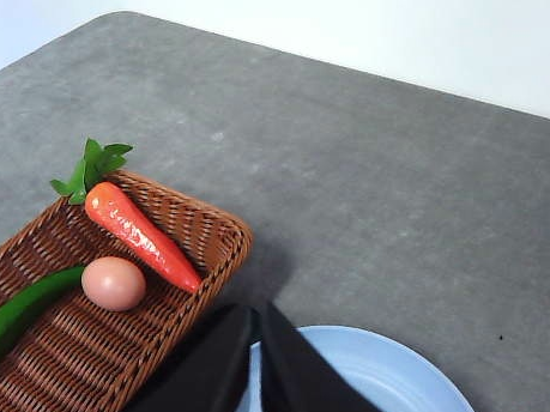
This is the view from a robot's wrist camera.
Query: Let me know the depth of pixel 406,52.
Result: 26.4 inches.
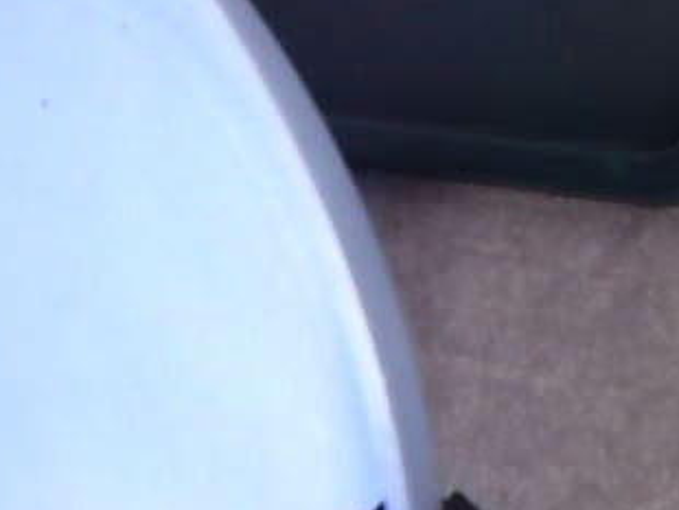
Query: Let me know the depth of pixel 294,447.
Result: 5.5 inches.
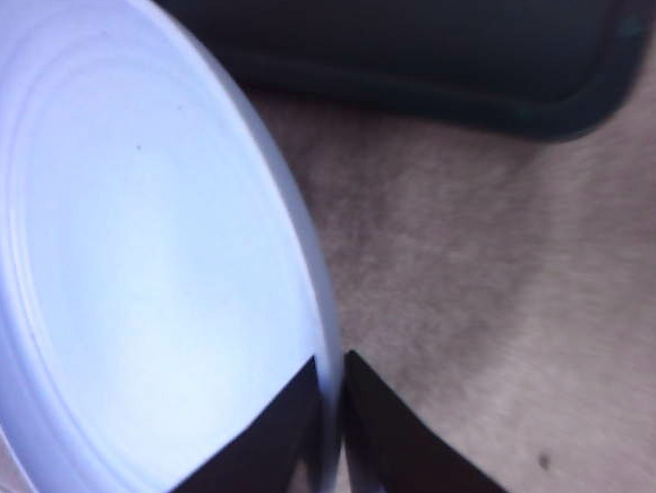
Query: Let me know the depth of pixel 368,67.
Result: 8.1 inches.
